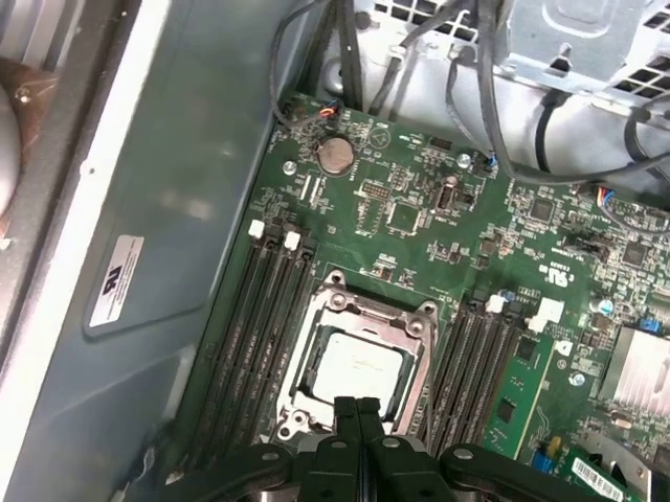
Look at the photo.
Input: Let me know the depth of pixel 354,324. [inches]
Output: Depth: 9.2 inches.
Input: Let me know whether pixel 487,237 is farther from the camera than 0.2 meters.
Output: yes
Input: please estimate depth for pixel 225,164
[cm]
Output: The camera is 19.5 centimeters from pixel 225,164.
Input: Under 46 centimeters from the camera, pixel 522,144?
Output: yes
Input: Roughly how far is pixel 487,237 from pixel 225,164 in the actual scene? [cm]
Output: I get 14.9 centimeters.
